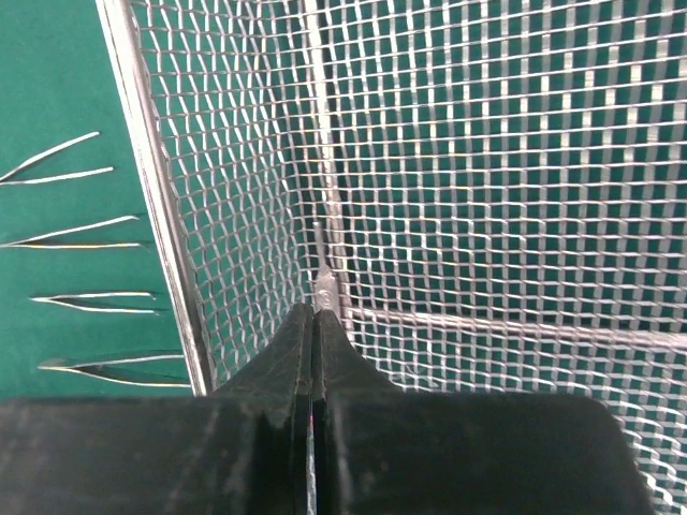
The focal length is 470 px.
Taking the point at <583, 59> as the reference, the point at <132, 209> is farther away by 7.8 cm.
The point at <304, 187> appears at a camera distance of 16.6 cm.
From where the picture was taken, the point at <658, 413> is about 15.2 cm away.
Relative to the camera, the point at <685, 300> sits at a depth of 13.7 cm.
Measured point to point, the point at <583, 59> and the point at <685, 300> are 7.5 cm apart.
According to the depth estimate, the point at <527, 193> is 14.2 cm from the camera.
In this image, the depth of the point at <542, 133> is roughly 13.5 cm.
